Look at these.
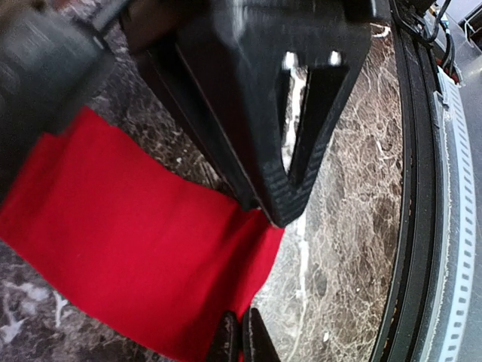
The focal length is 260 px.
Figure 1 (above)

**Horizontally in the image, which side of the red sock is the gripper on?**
right

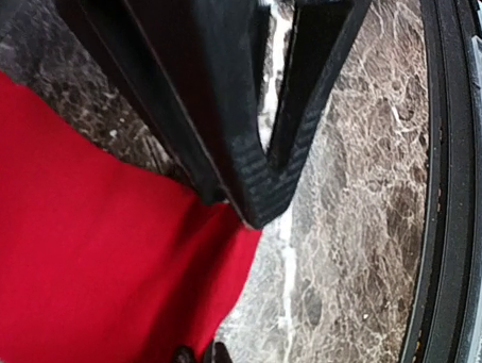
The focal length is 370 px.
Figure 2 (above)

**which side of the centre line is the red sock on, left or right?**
left

